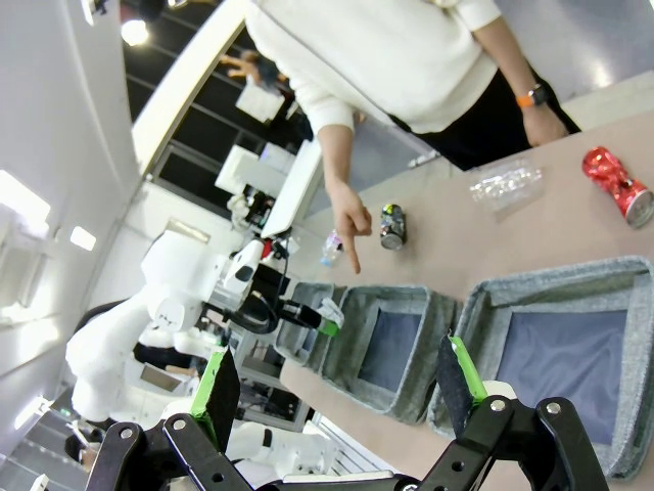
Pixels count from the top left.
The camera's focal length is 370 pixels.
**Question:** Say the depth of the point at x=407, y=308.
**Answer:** 0.73 m

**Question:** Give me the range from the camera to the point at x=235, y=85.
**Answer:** 5.21 m

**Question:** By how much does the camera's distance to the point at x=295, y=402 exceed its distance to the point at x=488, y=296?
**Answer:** 2.19 m

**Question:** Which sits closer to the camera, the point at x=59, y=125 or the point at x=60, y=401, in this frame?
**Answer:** The point at x=59, y=125

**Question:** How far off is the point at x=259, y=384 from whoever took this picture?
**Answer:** 2.65 m

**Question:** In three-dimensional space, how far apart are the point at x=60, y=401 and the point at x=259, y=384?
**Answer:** 3.69 m

